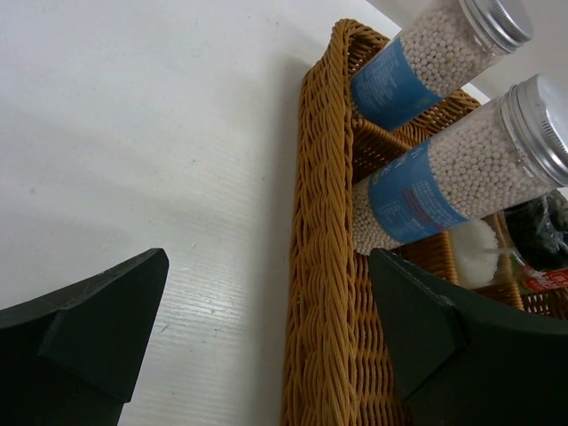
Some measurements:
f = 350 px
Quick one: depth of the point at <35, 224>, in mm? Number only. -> 175
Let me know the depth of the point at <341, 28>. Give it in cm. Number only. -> 28.2
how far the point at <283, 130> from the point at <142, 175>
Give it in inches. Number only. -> 5.0
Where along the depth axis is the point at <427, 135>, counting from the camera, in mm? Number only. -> 398
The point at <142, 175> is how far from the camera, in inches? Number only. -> 8.4
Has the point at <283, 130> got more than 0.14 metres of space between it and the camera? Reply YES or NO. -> YES.
